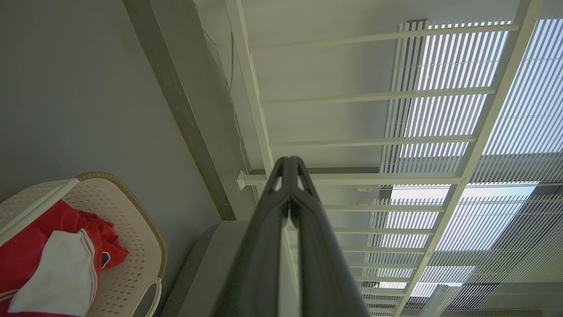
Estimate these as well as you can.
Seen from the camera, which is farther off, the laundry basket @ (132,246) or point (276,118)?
point (276,118)
